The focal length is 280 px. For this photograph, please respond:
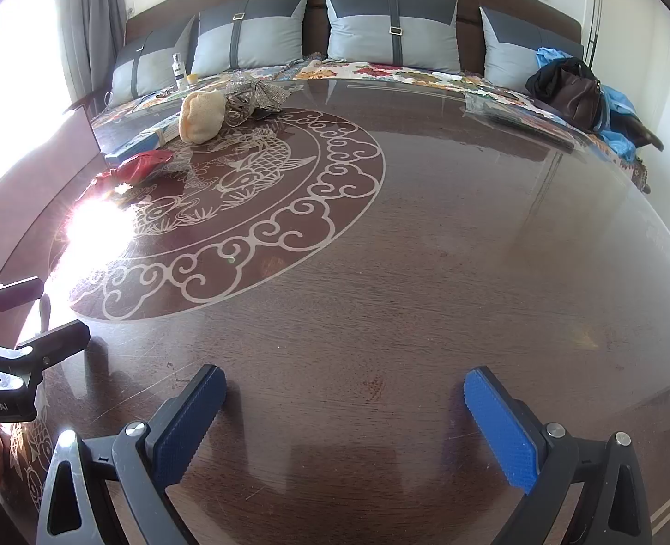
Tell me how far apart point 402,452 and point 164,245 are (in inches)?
7.35

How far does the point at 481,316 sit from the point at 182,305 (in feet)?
0.522

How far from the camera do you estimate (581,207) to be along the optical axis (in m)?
0.200

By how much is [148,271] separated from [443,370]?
179 millimetres

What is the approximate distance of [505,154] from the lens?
254 millimetres

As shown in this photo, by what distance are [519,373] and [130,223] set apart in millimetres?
287

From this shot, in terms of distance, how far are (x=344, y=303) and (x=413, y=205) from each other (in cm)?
9.2

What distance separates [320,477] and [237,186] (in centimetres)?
20.1

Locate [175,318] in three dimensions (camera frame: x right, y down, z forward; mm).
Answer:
(-86, 24, 134)

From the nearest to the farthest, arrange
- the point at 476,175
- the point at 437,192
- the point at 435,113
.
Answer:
the point at 437,192 < the point at 476,175 < the point at 435,113

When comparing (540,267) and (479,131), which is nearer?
(540,267)

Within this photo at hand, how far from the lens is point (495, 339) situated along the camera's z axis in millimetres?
122

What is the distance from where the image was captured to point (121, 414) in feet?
0.323

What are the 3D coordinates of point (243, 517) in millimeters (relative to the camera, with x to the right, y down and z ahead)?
(-37, 94, 75)

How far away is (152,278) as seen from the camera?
0.152m

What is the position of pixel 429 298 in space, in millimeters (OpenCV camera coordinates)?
(48, 13, 139)

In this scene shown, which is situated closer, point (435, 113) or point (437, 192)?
point (437, 192)

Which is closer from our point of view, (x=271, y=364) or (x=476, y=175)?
(x=271, y=364)

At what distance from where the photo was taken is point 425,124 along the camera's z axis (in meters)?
0.292

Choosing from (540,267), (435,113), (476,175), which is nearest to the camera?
(540,267)

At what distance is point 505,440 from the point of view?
0.066 m

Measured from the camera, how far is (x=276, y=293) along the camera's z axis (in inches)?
5.63

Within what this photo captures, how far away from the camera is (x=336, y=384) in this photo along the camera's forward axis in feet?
0.370
